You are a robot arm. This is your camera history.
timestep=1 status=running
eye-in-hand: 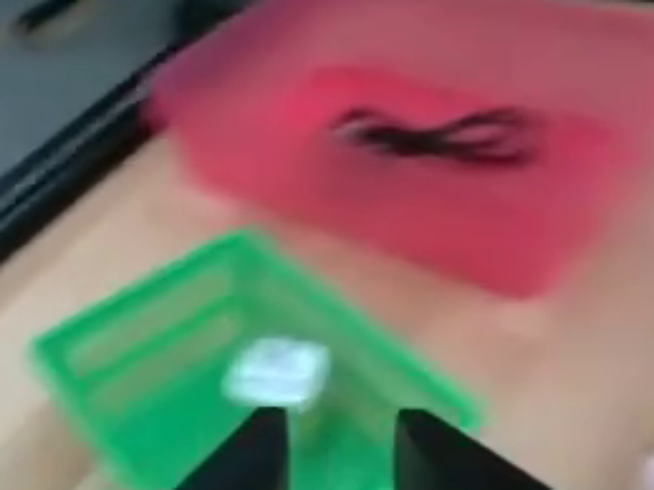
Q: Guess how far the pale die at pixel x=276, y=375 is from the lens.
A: 32.2 cm
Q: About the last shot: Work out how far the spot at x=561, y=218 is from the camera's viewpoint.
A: 36.8 cm
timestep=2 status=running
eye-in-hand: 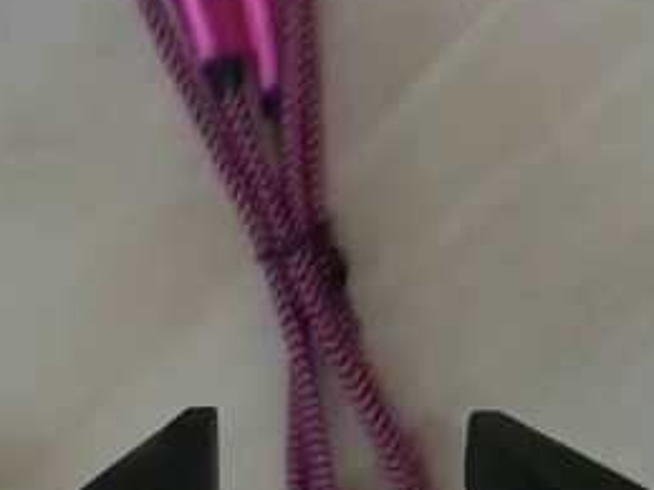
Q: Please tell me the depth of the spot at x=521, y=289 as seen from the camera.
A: 14.4 cm
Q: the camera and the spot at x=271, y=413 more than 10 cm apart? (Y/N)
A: Y
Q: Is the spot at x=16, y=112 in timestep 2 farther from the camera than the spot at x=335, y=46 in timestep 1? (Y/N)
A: N
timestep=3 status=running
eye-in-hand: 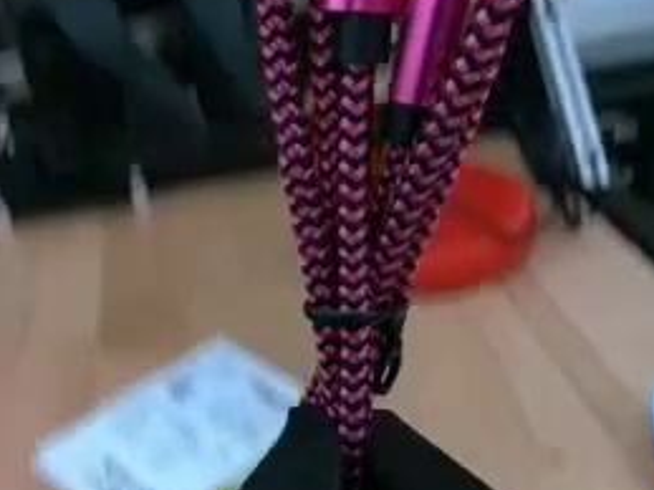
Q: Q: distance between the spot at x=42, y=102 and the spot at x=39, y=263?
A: 32.0 cm
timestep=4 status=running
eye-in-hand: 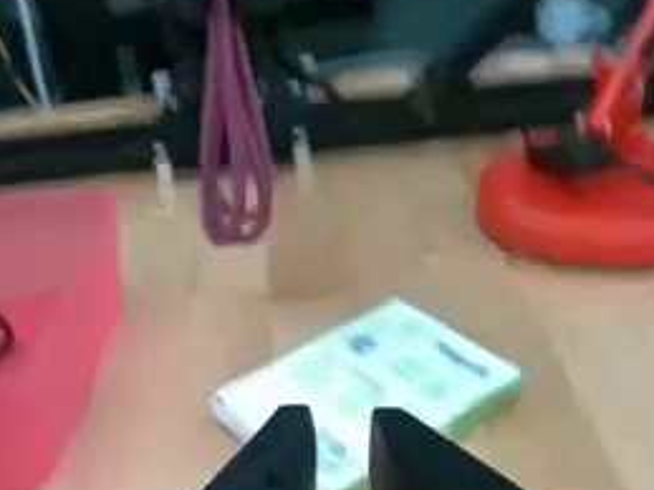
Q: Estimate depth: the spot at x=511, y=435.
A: 36.6 cm
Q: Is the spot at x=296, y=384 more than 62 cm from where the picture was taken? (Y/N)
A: N
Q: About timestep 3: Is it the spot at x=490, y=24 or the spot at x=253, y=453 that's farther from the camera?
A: the spot at x=253, y=453
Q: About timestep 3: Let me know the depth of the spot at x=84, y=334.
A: 47.1 cm
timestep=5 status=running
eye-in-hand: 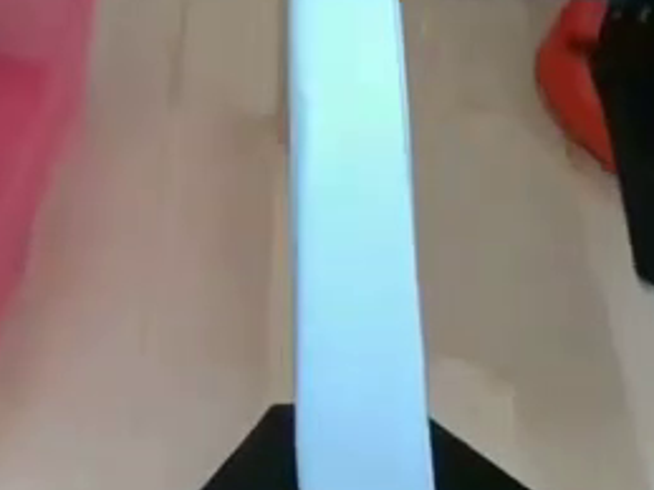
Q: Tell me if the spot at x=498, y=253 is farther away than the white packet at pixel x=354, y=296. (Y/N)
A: Y
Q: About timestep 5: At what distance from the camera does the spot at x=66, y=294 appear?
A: 28.9 cm
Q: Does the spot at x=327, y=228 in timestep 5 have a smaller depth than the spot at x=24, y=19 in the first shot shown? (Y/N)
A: Y
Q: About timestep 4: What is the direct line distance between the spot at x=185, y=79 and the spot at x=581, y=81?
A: 31.9 cm
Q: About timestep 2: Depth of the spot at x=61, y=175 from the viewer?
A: 14.3 cm
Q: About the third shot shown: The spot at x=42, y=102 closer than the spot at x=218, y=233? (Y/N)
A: Y
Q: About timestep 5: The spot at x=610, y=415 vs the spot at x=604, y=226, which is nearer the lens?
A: the spot at x=610, y=415
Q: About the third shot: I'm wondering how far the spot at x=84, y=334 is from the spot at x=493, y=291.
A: 24.1 cm
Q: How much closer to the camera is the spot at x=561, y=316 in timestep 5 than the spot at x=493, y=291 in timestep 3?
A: 14.5 cm
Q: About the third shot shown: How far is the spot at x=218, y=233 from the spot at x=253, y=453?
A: 24.1 cm
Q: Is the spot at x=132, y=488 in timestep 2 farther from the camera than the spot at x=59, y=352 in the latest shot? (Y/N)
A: N
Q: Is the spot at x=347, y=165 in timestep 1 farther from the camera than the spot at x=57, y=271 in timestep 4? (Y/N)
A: N
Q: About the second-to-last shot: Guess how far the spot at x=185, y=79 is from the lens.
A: 67.2 cm
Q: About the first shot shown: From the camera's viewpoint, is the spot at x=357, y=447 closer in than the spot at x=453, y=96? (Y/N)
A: Y
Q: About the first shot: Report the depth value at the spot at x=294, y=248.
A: 44.8 cm
